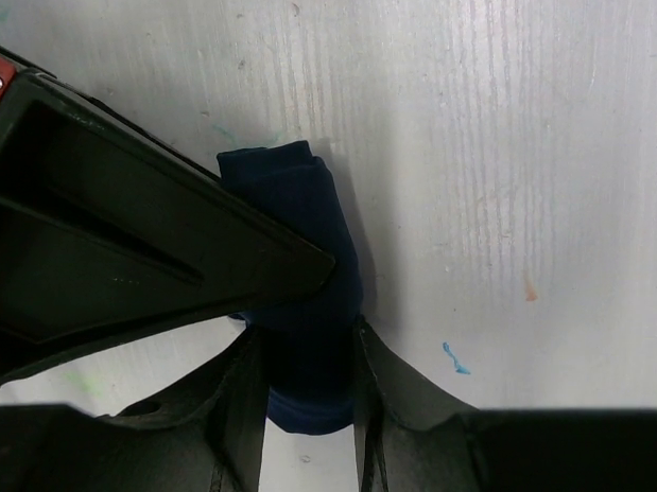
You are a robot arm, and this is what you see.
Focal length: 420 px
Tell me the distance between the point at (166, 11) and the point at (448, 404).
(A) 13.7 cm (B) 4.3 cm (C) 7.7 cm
A
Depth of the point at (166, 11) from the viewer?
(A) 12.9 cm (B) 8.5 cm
A
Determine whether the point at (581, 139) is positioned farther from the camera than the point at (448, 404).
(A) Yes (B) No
A
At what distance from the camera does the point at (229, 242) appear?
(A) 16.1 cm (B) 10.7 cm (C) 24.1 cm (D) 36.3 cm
B
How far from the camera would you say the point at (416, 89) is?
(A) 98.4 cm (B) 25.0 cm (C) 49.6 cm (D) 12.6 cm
D
